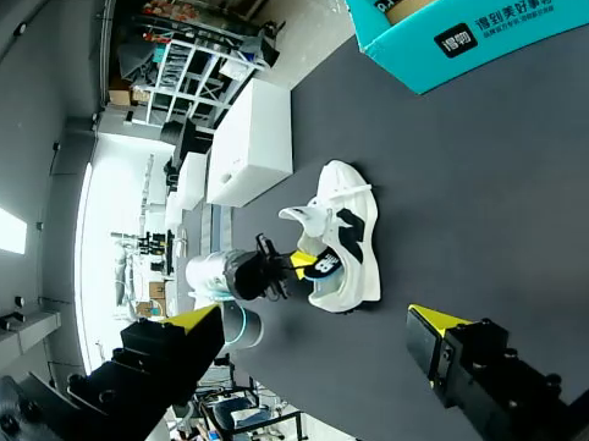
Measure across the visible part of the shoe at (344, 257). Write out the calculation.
True size ~ 23.6 cm
Opposite edges: (319, 185), (361, 302)
Apparent size = sqrt((361 - 319)**2 + (302 - 185)**2) = 124 px
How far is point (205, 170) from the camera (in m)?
1.633
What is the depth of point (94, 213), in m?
3.321
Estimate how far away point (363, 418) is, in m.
0.410
